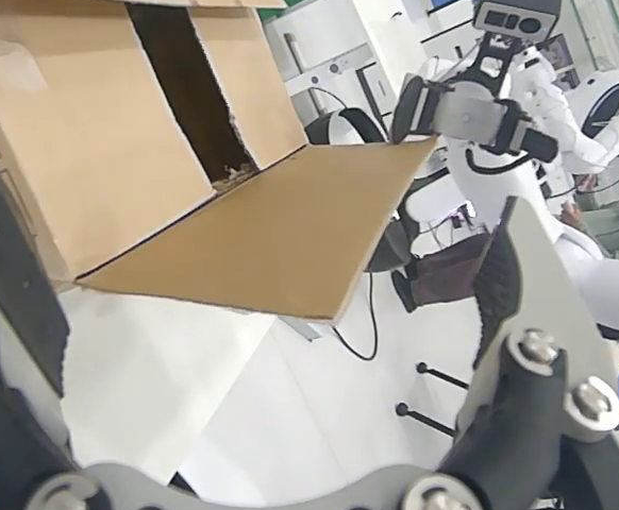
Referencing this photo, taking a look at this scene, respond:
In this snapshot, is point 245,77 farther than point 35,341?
Yes

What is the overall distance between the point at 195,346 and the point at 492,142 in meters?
0.34

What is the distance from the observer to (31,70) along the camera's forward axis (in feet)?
0.70

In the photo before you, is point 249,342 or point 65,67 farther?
point 249,342

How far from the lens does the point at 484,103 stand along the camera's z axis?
44.4 cm

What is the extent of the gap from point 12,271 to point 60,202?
0.440 ft

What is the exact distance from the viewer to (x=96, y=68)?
0.25 metres

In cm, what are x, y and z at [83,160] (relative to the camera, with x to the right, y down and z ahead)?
(-10.9, -4.5, 23.3)

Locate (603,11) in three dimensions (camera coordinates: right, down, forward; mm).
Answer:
(3012, -2477, 5078)

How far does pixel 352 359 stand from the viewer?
2.31 metres

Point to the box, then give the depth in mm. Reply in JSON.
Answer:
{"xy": [43, 38], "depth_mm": 222}

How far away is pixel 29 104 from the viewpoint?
0.695ft

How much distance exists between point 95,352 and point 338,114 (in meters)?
1.79

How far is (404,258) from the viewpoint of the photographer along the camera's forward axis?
2.18 meters

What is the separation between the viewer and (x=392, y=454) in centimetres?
239.8

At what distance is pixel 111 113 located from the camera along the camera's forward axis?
0.25 meters

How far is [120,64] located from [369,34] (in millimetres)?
1473

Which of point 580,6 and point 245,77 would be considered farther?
point 580,6
